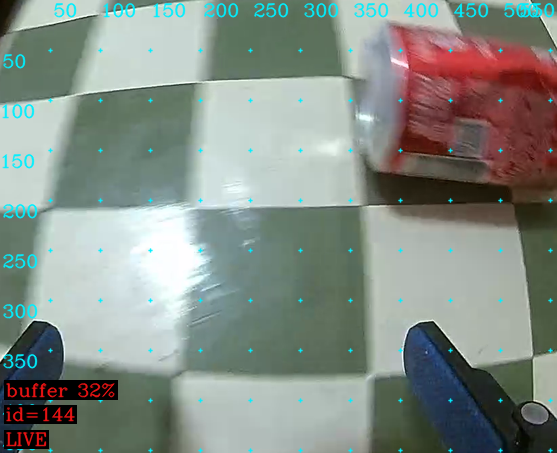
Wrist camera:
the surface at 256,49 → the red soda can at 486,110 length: 14.4 cm
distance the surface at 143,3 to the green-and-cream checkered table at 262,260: 20.8 cm
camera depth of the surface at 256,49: 23.6 cm
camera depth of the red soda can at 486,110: 15.2 cm
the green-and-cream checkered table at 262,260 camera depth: 19.0 cm
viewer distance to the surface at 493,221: 19.4 cm
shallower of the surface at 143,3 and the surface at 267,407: the surface at 267,407
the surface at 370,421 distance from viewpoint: 16.3 cm
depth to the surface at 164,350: 17.6 cm
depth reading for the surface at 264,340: 17.7 cm
